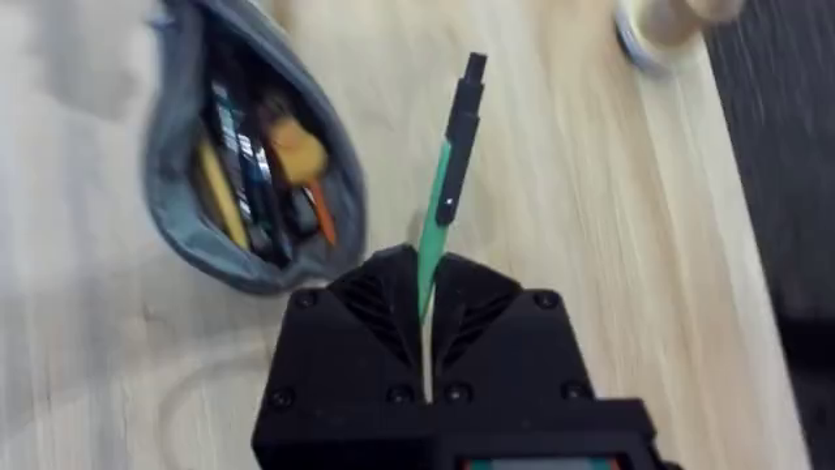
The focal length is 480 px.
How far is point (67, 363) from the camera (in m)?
0.319
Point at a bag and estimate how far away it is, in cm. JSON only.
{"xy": [198, 240], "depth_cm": 29.2}
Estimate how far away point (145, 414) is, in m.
0.325
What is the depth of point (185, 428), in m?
0.329
